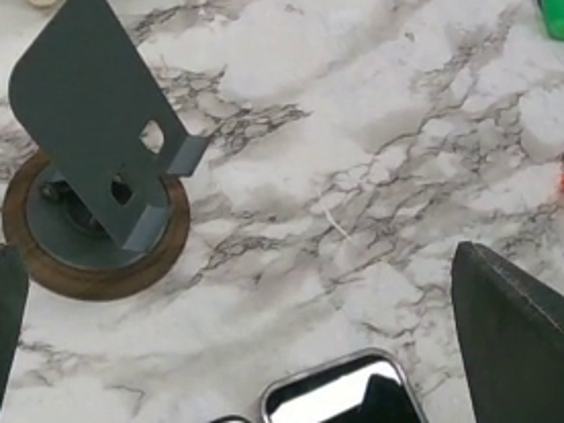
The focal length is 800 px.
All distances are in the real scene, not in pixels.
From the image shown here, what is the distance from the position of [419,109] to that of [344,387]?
19.3 centimetres

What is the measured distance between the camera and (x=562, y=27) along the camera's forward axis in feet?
1.807

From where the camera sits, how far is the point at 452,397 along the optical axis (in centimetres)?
40.9

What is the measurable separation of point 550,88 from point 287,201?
21.4cm

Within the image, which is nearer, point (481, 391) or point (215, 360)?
point (481, 391)

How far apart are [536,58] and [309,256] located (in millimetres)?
237

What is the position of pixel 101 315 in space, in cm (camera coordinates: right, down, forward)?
(-8.7, 5.0, 38.7)

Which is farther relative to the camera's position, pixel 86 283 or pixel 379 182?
pixel 379 182

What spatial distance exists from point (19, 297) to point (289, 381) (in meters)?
0.252

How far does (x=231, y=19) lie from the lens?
500mm

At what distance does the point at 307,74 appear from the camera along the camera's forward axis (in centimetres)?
49.2

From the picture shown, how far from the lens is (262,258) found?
1.387 feet

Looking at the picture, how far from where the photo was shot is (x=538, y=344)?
0.104m

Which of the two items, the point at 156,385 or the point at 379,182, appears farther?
the point at 379,182

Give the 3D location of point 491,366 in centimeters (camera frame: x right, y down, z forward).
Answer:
(3.2, 2.4, 12.5)

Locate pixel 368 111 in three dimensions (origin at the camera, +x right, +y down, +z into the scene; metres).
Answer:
(0.053, -0.061, 0.488)

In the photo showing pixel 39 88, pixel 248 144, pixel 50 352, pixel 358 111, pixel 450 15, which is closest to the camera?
pixel 39 88

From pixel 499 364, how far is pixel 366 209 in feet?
1.091

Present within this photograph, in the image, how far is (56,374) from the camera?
36.9 cm

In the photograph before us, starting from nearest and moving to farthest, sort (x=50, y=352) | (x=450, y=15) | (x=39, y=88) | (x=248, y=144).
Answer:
(x=39, y=88) → (x=50, y=352) → (x=248, y=144) → (x=450, y=15)

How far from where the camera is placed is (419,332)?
0.423 m

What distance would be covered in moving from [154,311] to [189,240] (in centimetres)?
4.4

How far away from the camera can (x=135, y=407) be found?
37.0 cm
